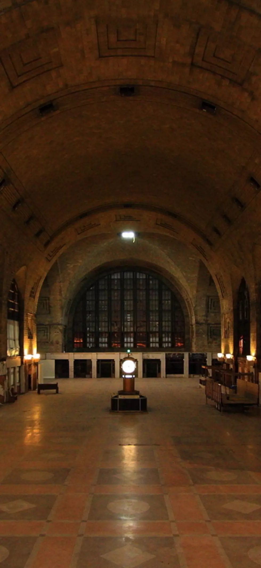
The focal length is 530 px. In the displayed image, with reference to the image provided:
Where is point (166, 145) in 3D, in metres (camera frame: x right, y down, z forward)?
(1.06, -4.07, 15.53)

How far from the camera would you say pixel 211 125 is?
1346cm

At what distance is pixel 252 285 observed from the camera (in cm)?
1948

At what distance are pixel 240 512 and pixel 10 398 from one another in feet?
44.1

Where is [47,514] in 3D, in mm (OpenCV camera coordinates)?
(-1078, 2968, 6805)

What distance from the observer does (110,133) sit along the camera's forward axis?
49.0ft

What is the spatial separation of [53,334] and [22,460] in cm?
2232

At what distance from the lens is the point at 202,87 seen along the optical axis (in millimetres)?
11922

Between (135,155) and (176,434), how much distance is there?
28.6 ft

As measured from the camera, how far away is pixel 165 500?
733 centimetres

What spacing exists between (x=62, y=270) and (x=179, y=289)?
816 cm

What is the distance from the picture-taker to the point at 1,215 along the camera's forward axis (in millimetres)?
15852

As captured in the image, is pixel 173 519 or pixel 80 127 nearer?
pixel 173 519

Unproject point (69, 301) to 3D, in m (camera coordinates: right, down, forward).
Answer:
(-3.87, 1.09, 33.22)

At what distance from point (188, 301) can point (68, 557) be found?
92.2 feet

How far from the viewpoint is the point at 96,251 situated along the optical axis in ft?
102

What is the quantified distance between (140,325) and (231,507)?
29.2 m

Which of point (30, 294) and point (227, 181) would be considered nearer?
point (227, 181)

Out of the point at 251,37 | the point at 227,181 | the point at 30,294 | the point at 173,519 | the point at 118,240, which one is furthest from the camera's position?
the point at 118,240

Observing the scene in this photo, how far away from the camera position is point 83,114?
13562 millimetres

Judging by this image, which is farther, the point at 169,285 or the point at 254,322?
the point at 169,285

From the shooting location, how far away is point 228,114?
12.4 m

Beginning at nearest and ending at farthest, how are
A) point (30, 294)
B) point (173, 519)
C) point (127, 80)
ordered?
point (173, 519), point (127, 80), point (30, 294)
